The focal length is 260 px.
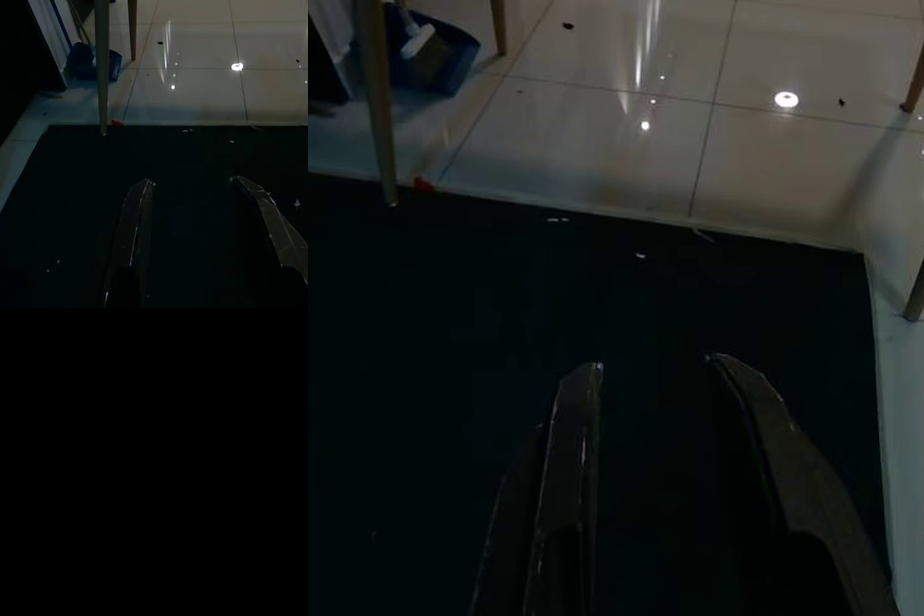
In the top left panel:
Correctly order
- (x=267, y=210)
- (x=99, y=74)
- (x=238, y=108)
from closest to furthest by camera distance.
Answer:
(x=267, y=210)
(x=99, y=74)
(x=238, y=108)

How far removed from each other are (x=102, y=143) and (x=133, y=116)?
20.3 centimetres

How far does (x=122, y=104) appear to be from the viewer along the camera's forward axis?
130.7 cm

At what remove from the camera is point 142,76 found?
144.1 centimetres

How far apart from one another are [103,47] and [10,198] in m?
0.656

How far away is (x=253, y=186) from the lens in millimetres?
87

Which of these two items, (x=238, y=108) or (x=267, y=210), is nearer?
(x=267, y=210)

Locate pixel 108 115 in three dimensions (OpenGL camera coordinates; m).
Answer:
(-0.211, 0.184, -1.268)

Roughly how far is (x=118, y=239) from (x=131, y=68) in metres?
1.510

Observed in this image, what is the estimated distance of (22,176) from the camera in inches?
43.00

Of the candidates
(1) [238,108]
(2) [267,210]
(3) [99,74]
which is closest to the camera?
(2) [267,210]

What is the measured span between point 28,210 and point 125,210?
3.378 ft

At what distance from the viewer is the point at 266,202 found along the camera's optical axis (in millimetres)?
82

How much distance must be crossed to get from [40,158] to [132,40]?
0.785 m

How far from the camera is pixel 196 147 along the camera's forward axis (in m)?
1.078

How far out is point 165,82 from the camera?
1.385m

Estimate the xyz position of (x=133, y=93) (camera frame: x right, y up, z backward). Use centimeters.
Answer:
(-10.0, 30.8, -135.3)

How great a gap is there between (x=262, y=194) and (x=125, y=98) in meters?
1.298

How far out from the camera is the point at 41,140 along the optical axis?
1.202 m

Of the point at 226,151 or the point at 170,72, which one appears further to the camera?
the point at 170,72

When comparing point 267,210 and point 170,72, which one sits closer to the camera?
point 267,210

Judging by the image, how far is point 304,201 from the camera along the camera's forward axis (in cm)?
88.1

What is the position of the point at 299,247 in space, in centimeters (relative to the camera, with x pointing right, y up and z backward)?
(3.8, -2.4, -6.5)
